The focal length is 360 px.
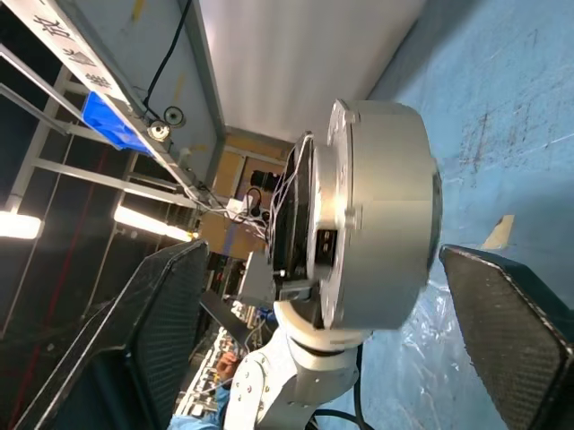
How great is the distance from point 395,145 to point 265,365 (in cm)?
21.1

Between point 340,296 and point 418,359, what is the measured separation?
249mm

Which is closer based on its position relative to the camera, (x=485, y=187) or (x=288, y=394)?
(x=288, y=394)

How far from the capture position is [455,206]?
1.086ft

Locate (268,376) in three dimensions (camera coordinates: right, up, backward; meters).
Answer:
(-0.011, -0.115, -0.252)

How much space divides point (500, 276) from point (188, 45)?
0.700 m

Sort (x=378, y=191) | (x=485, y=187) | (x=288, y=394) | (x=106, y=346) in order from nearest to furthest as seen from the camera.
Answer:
1. (x=106, y=346)
2. (x=378, y=191)
3. (x=288, y=394)
4. (x=485, y=187)

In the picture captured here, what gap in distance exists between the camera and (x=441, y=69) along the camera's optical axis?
18.54 inches

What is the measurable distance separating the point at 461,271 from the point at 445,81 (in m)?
0.433

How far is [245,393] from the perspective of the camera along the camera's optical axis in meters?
0.267

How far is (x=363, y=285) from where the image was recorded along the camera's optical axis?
100 mm

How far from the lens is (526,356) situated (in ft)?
0.213

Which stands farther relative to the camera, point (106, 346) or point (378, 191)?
point (378, 191)

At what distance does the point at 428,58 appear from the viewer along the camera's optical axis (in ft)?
1.770

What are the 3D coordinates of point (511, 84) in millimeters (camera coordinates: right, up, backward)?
(192, 112, -295)

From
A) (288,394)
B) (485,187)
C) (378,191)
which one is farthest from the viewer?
(485,187)

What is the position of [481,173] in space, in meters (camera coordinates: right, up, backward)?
(0.170, 0.038, -0.303)

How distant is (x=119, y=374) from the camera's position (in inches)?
2.37

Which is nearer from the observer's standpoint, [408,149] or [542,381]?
[542,381]

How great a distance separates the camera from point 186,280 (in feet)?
0.281

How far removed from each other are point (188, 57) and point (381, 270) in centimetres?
68.7

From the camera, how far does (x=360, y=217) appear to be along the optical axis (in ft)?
0.313

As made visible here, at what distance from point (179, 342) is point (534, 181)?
0.820 ft
